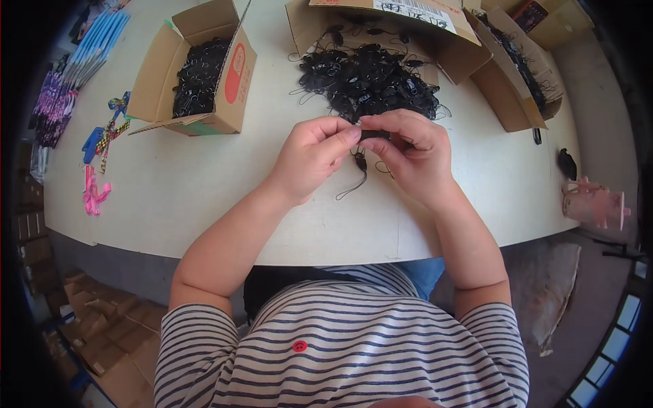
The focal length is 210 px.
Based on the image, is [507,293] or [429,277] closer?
[507,293]

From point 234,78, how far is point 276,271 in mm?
344

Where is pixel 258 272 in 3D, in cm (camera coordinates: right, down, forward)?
(-16.1, 13.8, 40.2)

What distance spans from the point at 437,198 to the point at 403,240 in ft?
0.358

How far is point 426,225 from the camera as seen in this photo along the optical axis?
28.7 cm

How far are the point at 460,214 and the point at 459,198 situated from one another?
1.8 centimetres

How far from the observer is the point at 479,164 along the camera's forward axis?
283 millimetres

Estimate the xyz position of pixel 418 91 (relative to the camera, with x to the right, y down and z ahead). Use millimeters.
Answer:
(124, -171, 261)

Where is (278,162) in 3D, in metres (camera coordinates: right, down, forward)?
(-0.057, -0.043, 0.203)

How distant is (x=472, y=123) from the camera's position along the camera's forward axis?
0.912 ft

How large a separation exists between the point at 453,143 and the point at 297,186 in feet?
0.817

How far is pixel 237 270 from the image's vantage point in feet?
0.775

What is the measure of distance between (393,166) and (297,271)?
0.913 ft

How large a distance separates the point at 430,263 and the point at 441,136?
1.241 ft

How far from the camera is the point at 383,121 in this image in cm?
17.7

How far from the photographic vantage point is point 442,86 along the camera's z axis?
0.887ft

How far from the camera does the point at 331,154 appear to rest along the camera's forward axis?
0.195m

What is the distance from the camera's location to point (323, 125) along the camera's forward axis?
20.5cm

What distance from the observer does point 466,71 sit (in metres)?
0.261
